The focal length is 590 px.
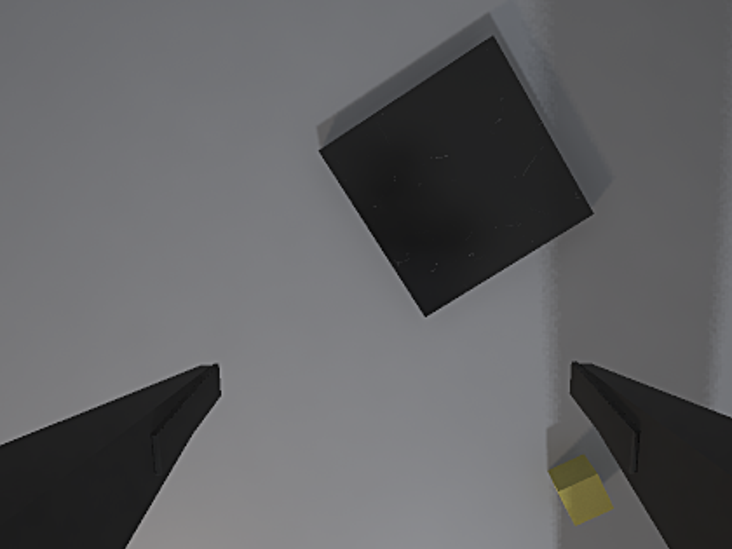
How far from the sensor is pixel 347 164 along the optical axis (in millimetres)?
237

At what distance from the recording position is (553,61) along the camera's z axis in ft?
0.770

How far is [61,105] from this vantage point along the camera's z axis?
0.246 meters

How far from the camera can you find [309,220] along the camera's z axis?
0.249 m

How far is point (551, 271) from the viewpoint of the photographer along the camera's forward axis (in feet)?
0.815

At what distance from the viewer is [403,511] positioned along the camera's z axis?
270 mm

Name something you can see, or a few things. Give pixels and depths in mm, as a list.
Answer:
- tile (457,178): 236 mm
- cube (581,490): 245 mm

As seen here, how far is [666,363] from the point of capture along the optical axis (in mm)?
253
